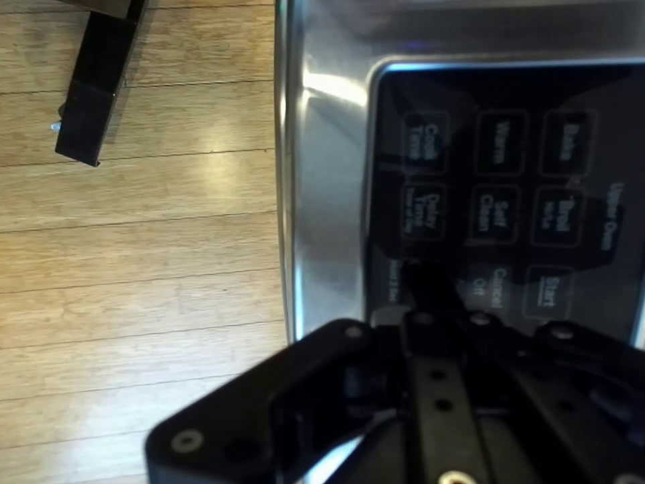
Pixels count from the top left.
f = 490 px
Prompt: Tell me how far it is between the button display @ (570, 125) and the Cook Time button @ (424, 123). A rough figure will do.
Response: Roughly 4 centimetres

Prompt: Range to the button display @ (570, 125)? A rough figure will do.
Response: Roughly 15 centimetres

